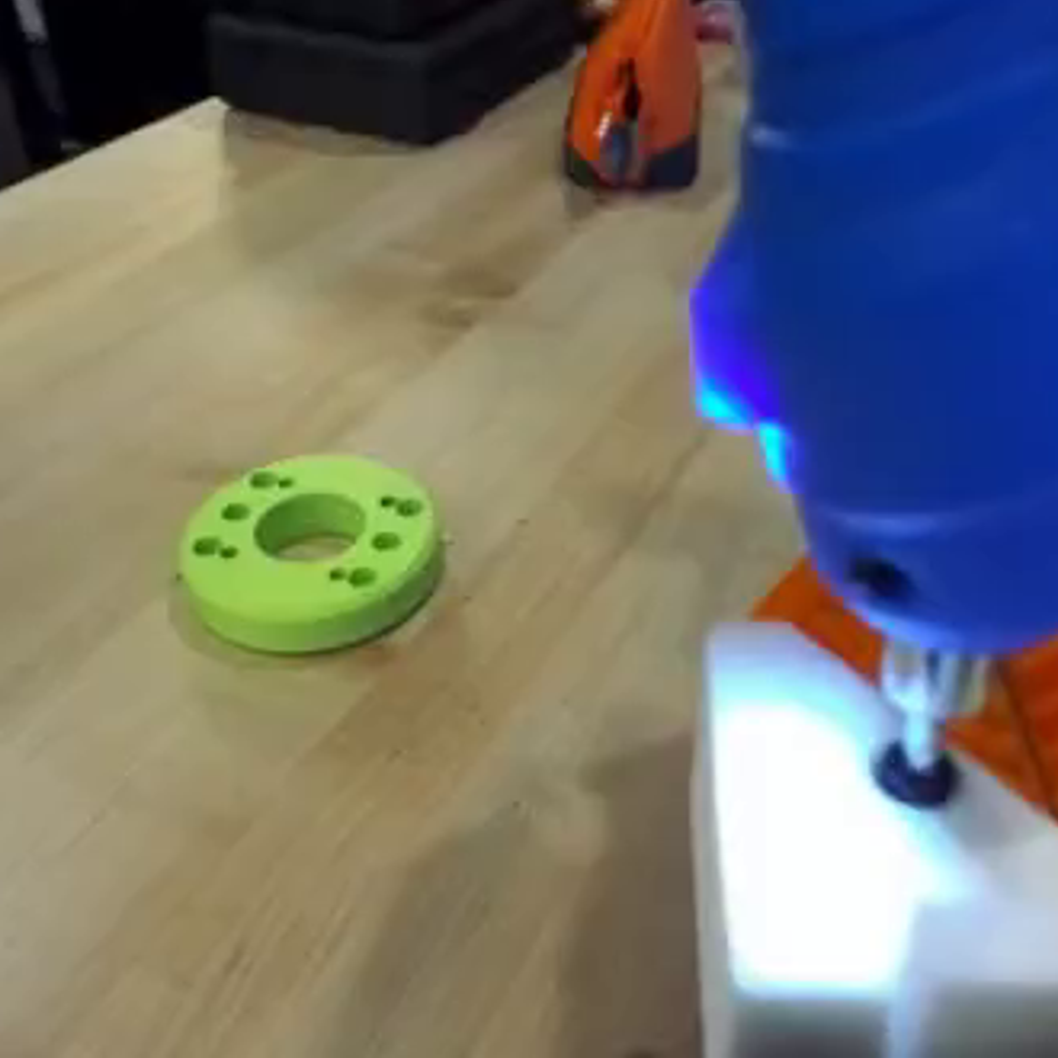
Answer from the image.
How wide is the lime-green disc at (283, 597) from the gripper's point of view? I need it in centimetres. Roughly is fine.
Answer: 9 cm
Work out how far the lime-green disc at (283, 597) is from the camera's viewpoint. I need it in centimetres. Roughly is fine.
Answer: 38 cm
